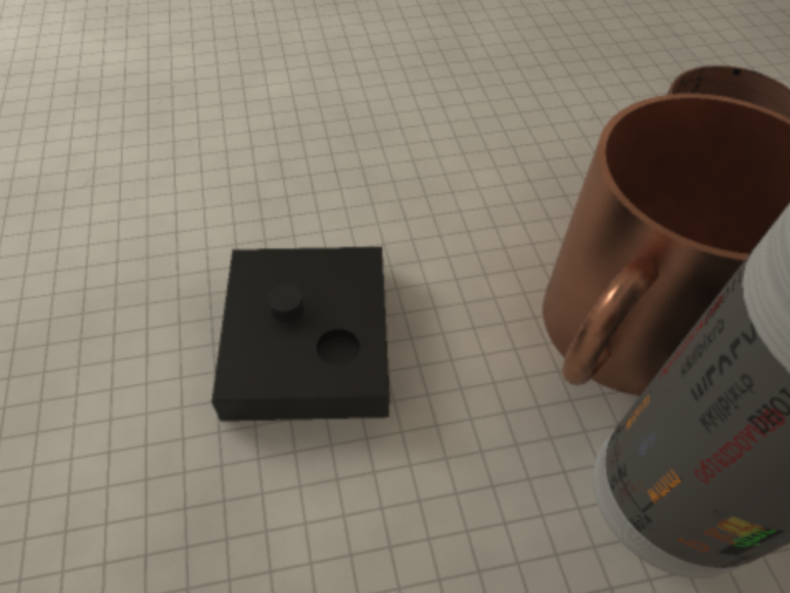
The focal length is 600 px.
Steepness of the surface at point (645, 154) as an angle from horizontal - 89°
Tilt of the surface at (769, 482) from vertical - 0°
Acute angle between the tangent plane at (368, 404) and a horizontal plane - 88°
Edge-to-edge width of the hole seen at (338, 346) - 1.7 cm
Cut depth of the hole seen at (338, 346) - 0.6 cm
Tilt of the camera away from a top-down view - 38°
